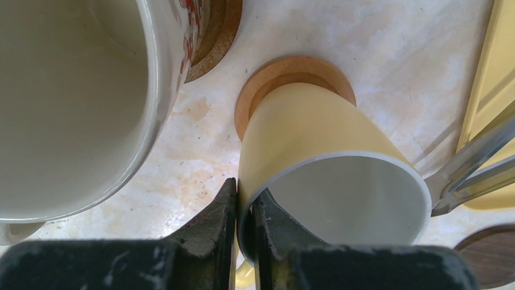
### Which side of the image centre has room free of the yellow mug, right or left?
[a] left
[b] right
a

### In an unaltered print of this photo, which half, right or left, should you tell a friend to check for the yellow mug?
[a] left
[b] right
b

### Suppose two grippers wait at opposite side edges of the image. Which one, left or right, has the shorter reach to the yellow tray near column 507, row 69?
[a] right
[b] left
a

